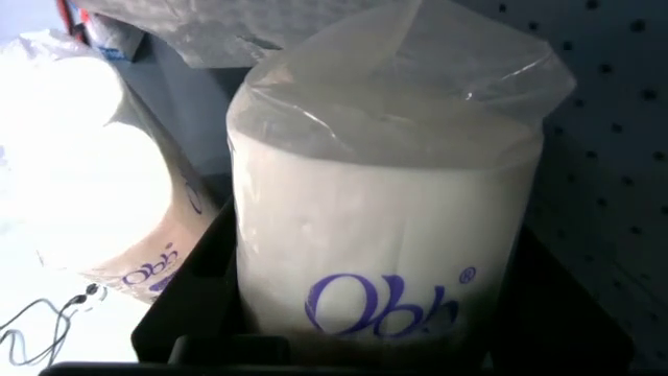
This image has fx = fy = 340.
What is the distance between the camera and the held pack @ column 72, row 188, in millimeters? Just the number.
176
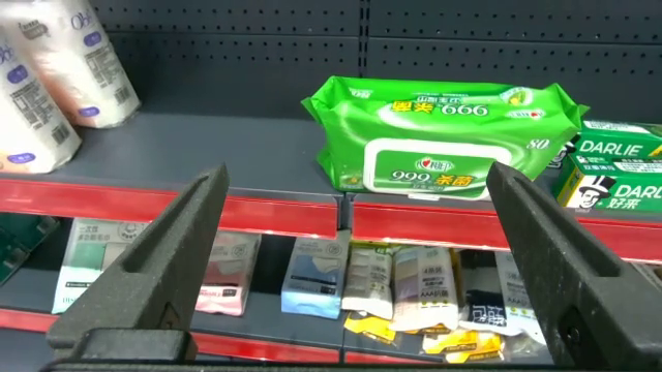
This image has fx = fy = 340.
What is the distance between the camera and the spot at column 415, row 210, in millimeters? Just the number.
328
